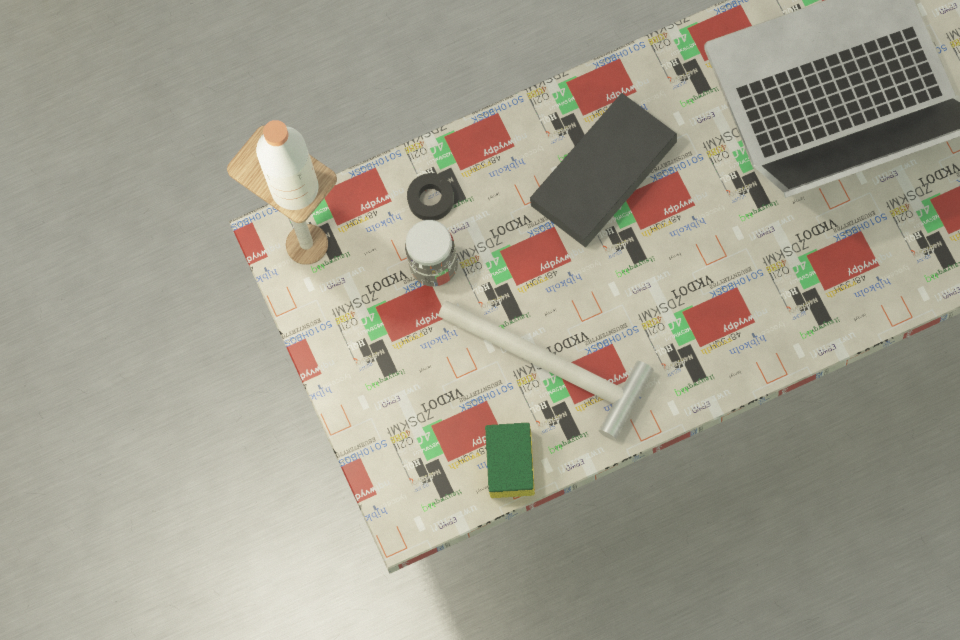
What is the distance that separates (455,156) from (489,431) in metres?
0.416

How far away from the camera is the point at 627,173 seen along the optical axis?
4157mm

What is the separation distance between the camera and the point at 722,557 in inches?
188.71

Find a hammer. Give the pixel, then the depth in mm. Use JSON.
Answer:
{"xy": [560, 367], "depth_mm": 4086}

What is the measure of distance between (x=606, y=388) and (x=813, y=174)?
0.399 meters

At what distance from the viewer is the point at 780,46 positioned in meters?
4.226

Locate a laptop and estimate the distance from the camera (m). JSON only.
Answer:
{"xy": [834, 90], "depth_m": 4.199}

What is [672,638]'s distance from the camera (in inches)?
187.31

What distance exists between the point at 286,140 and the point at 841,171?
2.510ft

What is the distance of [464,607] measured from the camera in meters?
4.795

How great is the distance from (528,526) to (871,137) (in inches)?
40.38

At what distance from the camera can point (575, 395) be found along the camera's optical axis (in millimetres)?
4098

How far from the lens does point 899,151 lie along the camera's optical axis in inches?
157.66

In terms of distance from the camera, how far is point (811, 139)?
417.8 cm

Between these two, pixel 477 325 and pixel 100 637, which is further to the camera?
pixel 100 637

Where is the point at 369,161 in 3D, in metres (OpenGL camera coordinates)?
(-0.154, 0.222, -4.224)

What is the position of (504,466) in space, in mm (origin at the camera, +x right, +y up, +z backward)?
(33, -196, -4035)
